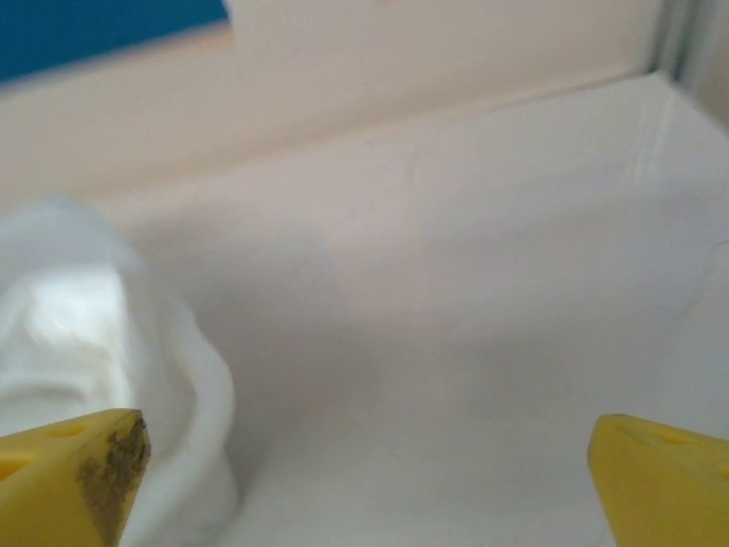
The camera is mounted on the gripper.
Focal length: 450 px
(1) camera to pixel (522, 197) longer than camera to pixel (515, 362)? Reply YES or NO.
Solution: YES
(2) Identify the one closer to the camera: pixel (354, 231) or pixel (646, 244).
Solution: pixel (646, 244)
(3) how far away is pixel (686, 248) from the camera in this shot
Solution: 0.272 metres
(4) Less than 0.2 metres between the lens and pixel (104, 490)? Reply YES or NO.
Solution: YES
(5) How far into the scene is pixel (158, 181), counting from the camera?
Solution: 0.481 metres
